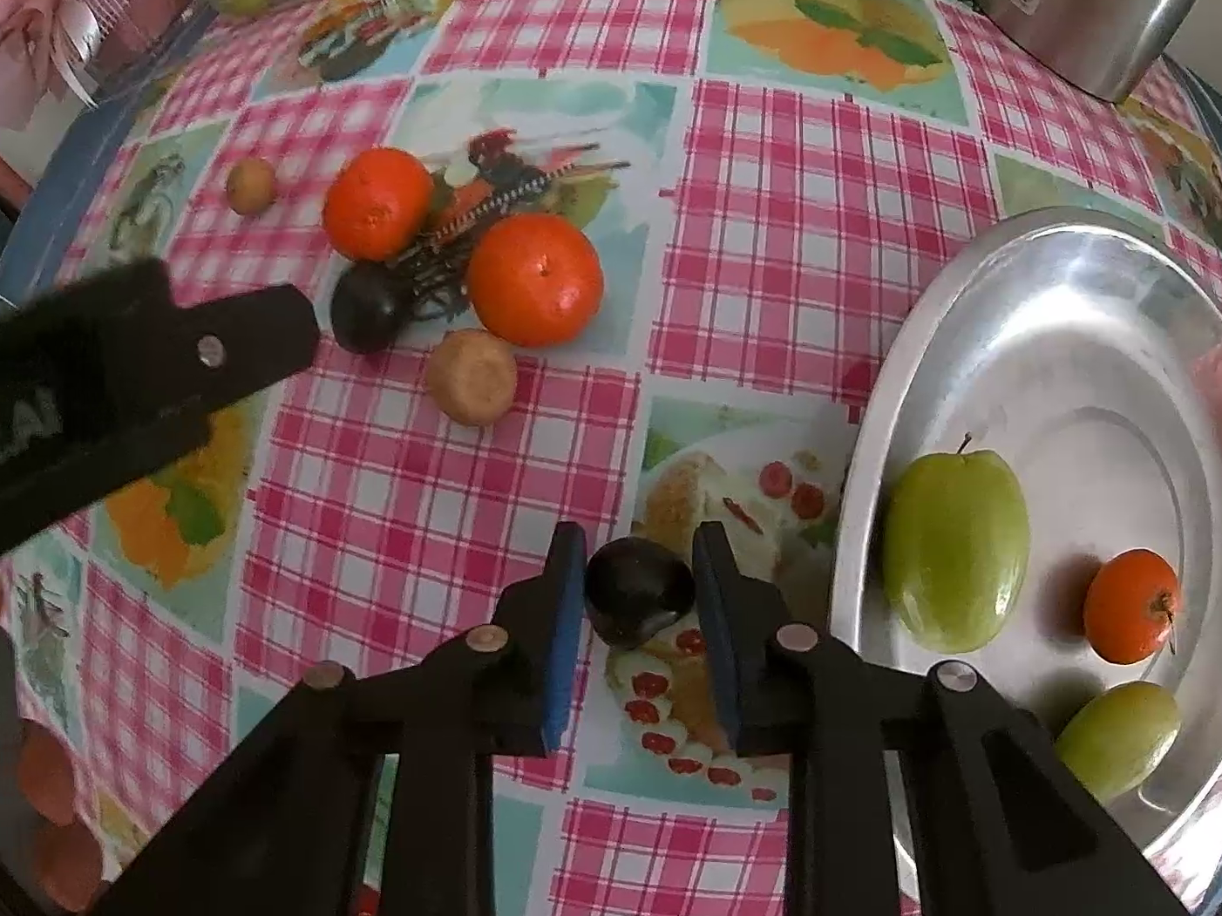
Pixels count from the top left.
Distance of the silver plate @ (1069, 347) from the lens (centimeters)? 14.0 centimeters
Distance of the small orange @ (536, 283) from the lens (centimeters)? 13.0 centimeters
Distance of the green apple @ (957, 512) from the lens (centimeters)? 10.3 centimeters
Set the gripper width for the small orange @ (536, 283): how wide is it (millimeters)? 35 millimeters
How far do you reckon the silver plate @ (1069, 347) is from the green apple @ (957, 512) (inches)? 3.8 inches
